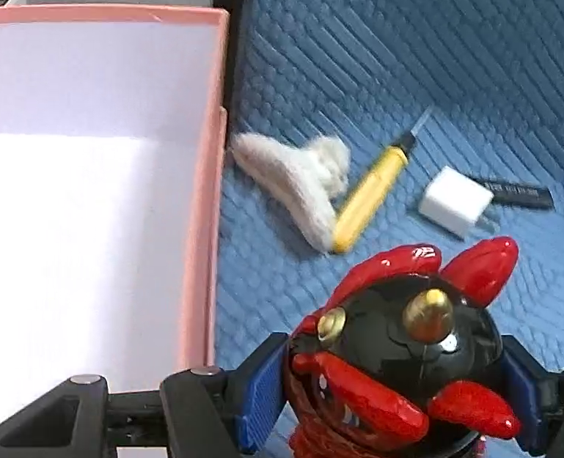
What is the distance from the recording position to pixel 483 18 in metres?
0.364

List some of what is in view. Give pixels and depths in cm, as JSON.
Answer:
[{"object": "pink box", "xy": [29, 169], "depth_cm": 39.9}, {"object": "glossy red-and-black figurine", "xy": [411, 360], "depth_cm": 11.6}]

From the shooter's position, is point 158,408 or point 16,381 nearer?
point 158,408

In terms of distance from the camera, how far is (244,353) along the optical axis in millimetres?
321

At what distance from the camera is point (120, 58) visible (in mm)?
372

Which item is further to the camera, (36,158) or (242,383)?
(36,158)

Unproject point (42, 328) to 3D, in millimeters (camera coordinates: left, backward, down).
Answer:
(150, -318, 60)

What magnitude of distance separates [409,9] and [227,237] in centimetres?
20.2

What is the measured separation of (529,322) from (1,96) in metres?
0.426

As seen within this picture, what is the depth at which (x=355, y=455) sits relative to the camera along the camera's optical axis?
5.01 inches

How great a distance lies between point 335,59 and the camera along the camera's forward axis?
0.387m

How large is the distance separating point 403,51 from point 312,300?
192mm

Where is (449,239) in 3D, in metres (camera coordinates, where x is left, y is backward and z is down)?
(-0.120, -0.393, 0.008)

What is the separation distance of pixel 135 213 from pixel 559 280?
0.311m

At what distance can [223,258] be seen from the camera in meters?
0.367

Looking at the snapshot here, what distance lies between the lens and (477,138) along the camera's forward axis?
43.8 centimetres

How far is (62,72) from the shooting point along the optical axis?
0.378m

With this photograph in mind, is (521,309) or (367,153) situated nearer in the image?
(521,309)
